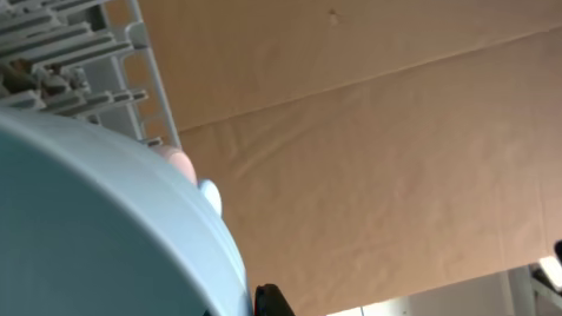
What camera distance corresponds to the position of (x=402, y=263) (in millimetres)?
721

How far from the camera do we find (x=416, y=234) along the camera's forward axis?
0.71 metres

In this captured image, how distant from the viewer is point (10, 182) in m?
0.10

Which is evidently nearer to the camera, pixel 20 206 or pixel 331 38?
pixel 20 206

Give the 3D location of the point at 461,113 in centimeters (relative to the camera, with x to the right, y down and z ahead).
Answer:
(30.5, -7.5, 67.8)

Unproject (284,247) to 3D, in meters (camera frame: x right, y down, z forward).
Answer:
(0.005, 0.163, 0.700)

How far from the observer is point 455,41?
656mm

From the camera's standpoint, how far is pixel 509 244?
28.64 inches

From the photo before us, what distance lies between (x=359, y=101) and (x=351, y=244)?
0.26m

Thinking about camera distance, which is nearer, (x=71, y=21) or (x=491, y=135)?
(x=71, y=21)

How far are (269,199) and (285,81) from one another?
8.12 inches

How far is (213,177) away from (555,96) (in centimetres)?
59.7

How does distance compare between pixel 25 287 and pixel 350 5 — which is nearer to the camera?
pixel 25 287

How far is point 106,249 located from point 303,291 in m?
0.66

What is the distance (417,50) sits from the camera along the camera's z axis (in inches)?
25.75

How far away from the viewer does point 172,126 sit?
1.525ft

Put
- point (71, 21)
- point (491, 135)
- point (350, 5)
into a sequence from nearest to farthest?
point (71, 21) → point (350, 5) → point (491, 135)

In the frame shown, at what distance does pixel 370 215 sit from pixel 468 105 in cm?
24.9

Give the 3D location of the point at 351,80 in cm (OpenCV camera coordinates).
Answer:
(11.6, -12.9, 65.5)

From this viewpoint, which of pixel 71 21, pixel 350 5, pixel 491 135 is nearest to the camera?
pixel 71 21

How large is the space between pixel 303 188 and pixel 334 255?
14.1 centimetres

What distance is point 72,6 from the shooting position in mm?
384

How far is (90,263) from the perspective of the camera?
110mm
